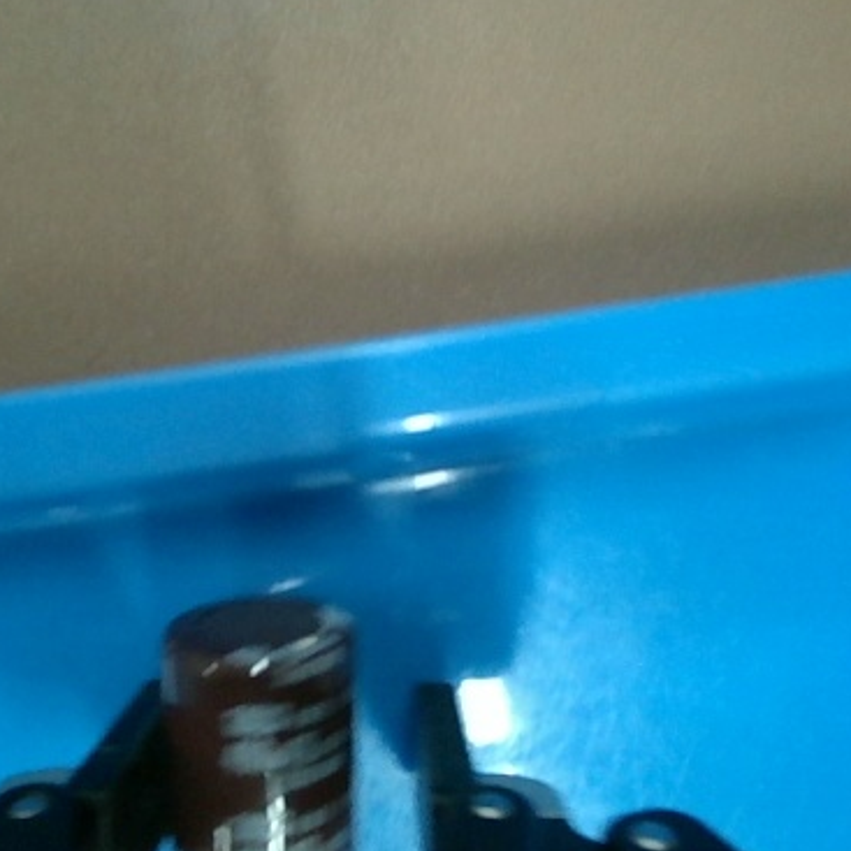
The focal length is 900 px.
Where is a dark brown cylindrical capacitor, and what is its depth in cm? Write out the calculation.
Pixel: (256, 682)
Edge pixels: (175, 778), (351, 773)
Apparent size = √((351 - 175)² + (778 - 773)²) = 176 px
True size ≈ 2.5 cm
Depth = focal length · true size / apparent size = 900 · 2.5 / 176 = 12.8 cm
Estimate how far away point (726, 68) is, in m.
0.150
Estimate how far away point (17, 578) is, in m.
0.150
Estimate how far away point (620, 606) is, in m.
0.158
